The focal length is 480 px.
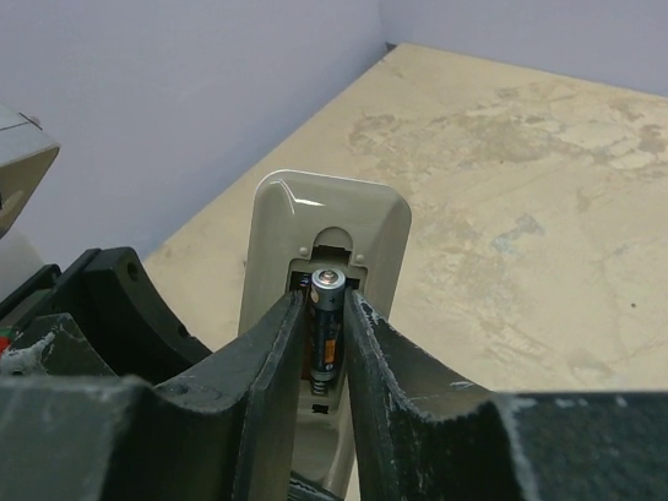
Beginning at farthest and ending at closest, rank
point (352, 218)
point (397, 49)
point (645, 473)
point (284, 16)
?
point (397, 49) → point (284, 16) → point (352, 218) → point (645, 473)

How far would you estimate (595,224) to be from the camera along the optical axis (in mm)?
465

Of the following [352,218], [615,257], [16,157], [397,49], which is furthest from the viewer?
[397,49]

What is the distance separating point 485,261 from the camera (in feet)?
1.535

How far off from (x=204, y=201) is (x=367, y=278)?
547 millimetres

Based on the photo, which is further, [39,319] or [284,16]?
[284,16]

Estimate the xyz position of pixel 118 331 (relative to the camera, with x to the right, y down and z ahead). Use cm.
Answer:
(-7.6, 2.9, 16.9)

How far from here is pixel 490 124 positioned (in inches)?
23.28

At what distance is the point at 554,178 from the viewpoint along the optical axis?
51.3 centimetres

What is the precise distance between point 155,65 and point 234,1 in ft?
0.424

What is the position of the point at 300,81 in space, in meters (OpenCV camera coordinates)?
(-0.049, -0.248, 0.702)

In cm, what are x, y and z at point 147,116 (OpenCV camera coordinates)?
(-21.9, -15.7, 55.7)

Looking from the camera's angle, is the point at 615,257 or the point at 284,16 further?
the point at 284,16

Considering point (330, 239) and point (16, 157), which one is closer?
point (16, 157)

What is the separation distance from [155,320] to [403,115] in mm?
538

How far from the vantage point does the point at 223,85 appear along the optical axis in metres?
0.613

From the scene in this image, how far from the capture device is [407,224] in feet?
0.472

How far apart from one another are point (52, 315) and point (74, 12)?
44.7 centimetres

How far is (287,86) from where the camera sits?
0.689 m

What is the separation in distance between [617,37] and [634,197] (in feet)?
0.683

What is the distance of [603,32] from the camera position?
55.4cm

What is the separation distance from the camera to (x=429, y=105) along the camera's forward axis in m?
0.645

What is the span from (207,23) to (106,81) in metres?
0.141
